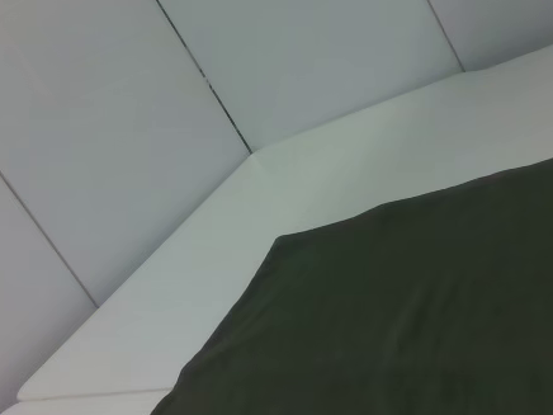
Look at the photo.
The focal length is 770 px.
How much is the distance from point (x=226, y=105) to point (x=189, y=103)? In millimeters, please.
Approximately 67 millimeters.
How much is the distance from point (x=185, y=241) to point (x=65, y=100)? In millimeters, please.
Approximately 256 millimeters.
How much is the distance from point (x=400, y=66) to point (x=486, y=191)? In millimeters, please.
Approximately 407 millimeters.
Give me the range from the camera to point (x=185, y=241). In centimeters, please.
Approximately 103.7 centimeters.
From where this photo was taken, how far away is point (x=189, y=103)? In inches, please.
Approximately 46.6 inches.
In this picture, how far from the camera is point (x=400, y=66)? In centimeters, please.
Approximately 105.3 centimeters.
